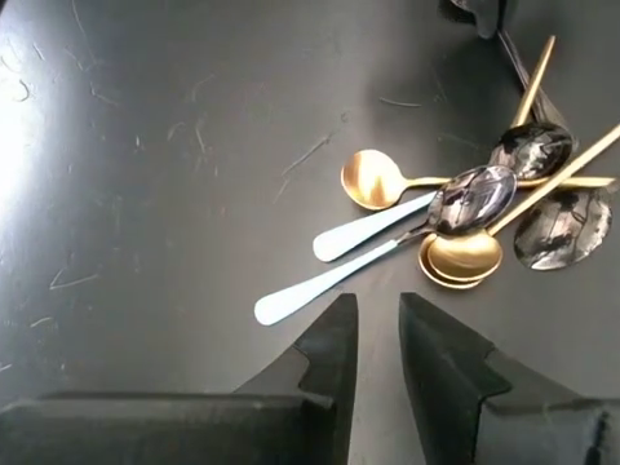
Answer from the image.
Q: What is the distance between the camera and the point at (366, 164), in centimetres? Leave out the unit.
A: 26
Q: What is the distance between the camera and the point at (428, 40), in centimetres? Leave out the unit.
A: 29
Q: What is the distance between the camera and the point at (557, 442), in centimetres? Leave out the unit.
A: 4
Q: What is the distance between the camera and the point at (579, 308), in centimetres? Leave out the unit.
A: 22
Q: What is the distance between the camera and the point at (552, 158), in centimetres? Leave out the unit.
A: 24
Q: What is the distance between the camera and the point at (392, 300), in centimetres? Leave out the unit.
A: 24
